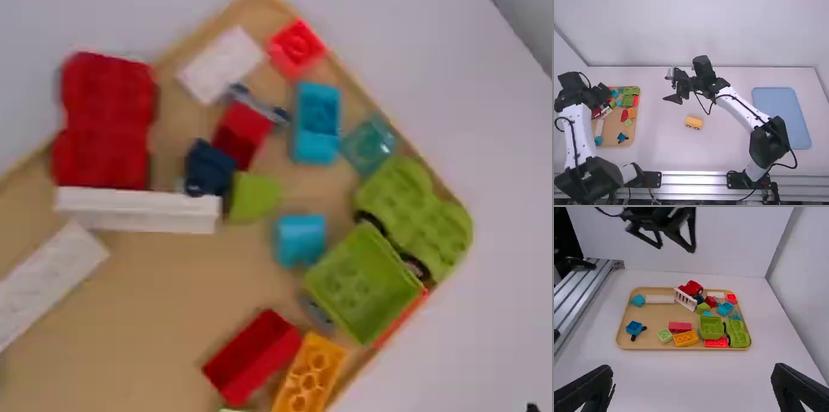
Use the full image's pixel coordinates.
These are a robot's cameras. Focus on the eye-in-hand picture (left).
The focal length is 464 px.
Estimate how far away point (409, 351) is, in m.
0.366
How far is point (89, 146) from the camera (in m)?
0.291
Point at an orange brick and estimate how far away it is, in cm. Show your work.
Location: (309, 382)
Endpoints: (286, 372), (331, 394)
Span in the image = √((331 − 286)² + (394 − 372)²) = 50 px
Actual span ≈ 3.6 cm
Depth = focal length × actual span ÷ span in the image = 464 × 3.6 ÷ 50 = 33.4 cm
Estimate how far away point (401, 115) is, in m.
0.386
